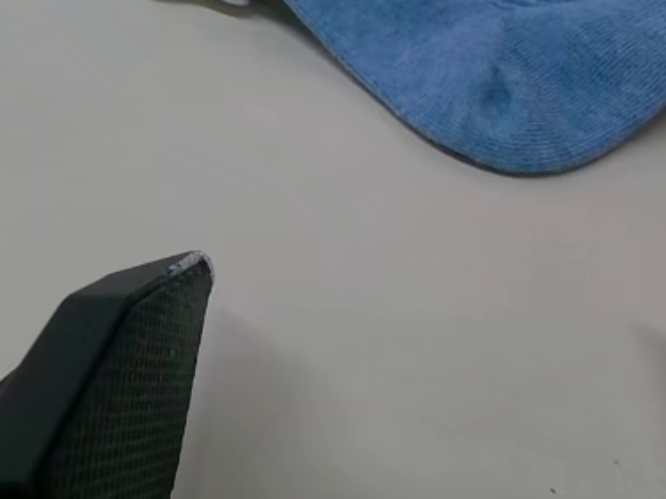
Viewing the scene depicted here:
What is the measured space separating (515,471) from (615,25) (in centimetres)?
11.1

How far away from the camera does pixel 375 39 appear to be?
0.17 metres

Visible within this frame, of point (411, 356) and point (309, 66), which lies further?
point (309, 66)

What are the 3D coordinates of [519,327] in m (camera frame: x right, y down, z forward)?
(0.033, 0.014, 0.120)

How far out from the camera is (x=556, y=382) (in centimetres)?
11.3

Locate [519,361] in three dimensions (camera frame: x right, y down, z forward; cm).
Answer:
(3.1, 1.9, 11.6)

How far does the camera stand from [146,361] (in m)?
0.08

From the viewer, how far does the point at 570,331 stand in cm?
12.0

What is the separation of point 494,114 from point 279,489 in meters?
0.09

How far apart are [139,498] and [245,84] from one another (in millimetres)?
107

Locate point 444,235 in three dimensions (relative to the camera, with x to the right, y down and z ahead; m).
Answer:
(0.022, -0.003, 0.134)

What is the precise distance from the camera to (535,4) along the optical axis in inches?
7.07

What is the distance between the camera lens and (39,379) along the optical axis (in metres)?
0.07

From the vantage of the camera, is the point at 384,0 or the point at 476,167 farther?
the point at 384,0

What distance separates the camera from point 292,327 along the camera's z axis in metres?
0.12

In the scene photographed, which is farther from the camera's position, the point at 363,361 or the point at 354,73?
the point at 354,73

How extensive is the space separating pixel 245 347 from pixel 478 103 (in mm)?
75

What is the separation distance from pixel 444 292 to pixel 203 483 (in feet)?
0.17

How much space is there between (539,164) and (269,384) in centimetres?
7.3

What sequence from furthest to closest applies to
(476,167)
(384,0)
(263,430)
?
(384,0), (476,167), (263,430)

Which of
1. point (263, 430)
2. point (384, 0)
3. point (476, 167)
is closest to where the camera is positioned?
point (263, 430)

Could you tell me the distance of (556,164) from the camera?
144 mm

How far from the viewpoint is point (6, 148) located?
5.79 inches
